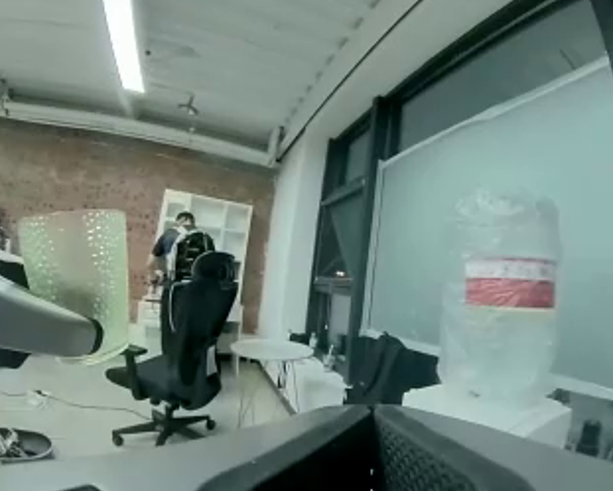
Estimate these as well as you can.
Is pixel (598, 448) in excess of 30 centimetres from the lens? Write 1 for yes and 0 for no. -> 1
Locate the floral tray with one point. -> I can't tell, because I don't see any floral tray.
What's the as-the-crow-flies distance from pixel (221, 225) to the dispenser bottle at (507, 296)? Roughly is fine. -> 332 centimetres
